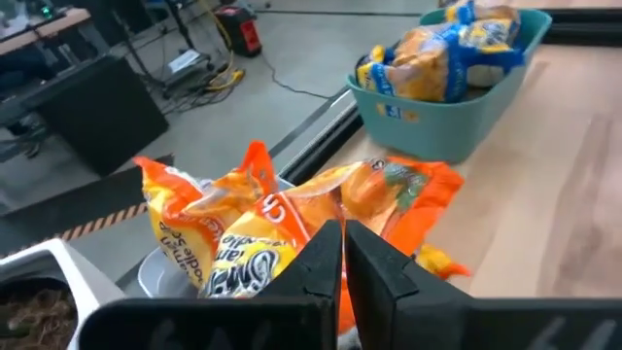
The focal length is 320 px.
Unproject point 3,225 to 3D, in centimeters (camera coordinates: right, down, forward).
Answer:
(-197.7, 30.1, 198.7)

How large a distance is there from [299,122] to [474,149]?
1.743 m

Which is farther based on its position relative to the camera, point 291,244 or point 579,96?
point 579,96

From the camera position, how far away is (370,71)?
28.3cm

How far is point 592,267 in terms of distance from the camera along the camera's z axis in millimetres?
216

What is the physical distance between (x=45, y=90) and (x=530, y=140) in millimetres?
2528

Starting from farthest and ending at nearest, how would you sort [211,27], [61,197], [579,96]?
[211,27] → [61,197] → [579,96]

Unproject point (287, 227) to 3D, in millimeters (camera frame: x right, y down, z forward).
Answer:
(-14, 26, 170)

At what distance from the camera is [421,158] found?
32.3 centimetres

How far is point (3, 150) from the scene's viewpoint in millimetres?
2289

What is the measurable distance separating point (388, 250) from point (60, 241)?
0.169 m

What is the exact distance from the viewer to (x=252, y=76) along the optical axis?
106.16 inches

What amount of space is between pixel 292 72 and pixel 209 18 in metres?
1.628

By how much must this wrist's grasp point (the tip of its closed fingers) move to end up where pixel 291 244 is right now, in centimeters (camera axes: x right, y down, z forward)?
(-2.2, 1.5, 5.2)

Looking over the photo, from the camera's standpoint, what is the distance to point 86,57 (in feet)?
7.559

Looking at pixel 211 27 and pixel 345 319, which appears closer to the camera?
pixel 345 319

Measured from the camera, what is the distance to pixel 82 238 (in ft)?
5.575

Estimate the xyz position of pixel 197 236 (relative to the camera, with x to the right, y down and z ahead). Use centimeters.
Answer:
(-7.6, 3.9, 20.6)

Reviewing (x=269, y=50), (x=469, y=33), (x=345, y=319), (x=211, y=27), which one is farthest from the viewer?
(x=211, y=27)

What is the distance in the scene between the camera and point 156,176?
221mm

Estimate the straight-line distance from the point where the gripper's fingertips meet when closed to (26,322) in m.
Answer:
0.152

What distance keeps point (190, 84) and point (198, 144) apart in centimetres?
102.7

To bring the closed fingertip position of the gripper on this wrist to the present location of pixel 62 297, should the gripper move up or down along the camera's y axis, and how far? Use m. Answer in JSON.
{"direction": "down", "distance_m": 0.039}

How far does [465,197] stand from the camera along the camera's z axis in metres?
0.283

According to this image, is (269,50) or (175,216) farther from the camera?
(269,50)

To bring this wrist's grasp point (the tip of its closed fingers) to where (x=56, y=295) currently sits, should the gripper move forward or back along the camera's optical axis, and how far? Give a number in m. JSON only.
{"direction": "forward", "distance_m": 0.043}

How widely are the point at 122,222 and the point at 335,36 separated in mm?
2293
